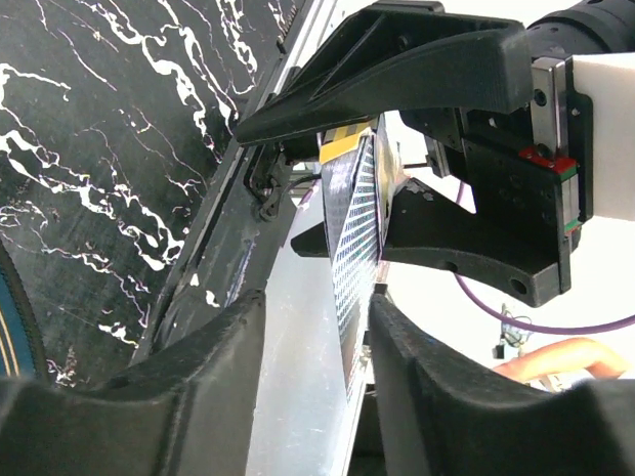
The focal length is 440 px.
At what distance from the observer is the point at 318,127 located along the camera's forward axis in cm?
17.3

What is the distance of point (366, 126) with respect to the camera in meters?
0.160

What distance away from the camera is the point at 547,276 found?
0.555ft

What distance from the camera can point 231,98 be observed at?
47.0 cm

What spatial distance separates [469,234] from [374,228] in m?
0.048

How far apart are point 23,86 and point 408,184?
0.245m

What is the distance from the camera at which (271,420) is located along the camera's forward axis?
56.8cm

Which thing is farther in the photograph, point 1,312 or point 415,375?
point 1,312

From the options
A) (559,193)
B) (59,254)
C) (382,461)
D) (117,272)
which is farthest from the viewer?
(382,461)

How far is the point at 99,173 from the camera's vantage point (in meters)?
0.329

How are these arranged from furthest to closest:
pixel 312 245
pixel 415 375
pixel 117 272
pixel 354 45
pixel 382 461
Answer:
pixel 382 461, pixel 117 272, pixel 312 245, pixel 354 45, pixel 415 375

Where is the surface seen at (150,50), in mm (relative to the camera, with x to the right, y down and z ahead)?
(-138, -155, 367)

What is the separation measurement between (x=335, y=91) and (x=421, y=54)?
3.6 cm

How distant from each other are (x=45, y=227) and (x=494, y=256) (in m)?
0.277

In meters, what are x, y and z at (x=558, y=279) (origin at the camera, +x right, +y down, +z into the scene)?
(0.095, 0.017, 0.173)

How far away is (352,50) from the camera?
0.584 ft

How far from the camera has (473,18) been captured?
0.136m

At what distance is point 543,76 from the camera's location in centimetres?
13.4

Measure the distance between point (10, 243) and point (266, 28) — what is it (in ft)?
1.248

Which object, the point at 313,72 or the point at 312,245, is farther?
the point at 312,245

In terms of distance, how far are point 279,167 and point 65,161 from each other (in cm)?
27.9

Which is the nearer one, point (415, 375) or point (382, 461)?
point (415, 375)

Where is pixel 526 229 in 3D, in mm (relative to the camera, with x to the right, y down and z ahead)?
(83, -3, 174)
